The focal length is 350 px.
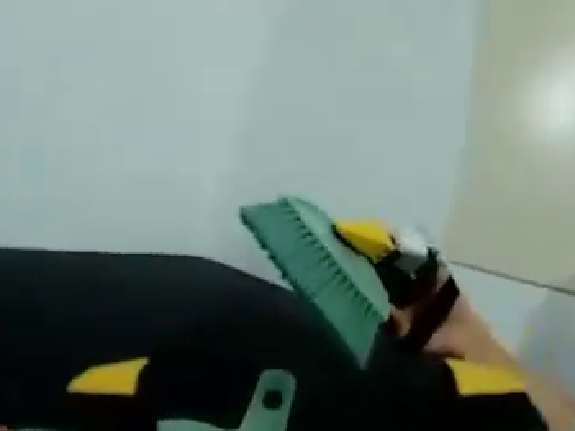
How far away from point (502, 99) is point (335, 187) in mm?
391

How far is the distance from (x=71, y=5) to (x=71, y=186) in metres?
0.283

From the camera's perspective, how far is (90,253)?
0.528 meters

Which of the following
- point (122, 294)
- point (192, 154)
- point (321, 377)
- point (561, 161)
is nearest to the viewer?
point (321, 377)

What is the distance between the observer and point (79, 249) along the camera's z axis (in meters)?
0.508

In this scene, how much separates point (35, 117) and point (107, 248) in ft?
0.880

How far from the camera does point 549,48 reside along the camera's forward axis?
0.491m

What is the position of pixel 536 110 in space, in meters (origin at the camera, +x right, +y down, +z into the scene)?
(0.479, -0.198, 0.513)

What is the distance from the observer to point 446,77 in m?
0.601

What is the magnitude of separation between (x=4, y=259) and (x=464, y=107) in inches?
32.02

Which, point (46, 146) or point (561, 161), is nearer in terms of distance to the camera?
point (46, 146)

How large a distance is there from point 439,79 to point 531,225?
0.339 metres

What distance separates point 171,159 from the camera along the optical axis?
0.642m

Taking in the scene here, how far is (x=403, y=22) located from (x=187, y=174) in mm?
578

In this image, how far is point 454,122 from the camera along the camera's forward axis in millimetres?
593

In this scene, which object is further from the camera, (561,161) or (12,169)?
(561,161)

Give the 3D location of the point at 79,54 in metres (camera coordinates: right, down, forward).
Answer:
(-0.319, -0.239, 0.411)

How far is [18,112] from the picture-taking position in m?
0.358

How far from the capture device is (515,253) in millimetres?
530

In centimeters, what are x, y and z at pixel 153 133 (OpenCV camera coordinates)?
(-24.7, -14.8, 58.5)

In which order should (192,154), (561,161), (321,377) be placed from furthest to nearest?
(192,154) → (561,161) → (321,377)

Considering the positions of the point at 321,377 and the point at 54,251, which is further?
the point at 54,251

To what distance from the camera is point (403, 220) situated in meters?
0.631
